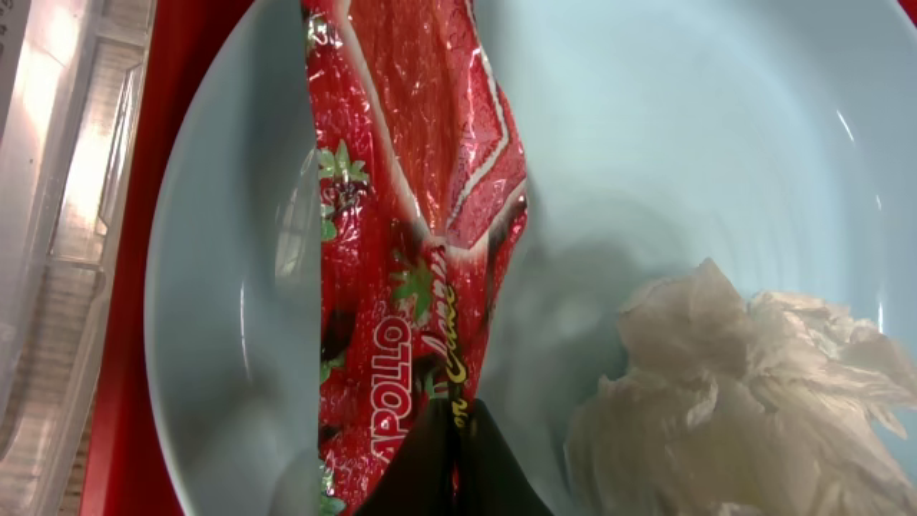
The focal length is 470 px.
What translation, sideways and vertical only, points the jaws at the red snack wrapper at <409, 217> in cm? left by 0.9 cm, up by 4.0 cm
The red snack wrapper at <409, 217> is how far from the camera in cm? about 8.9 cm
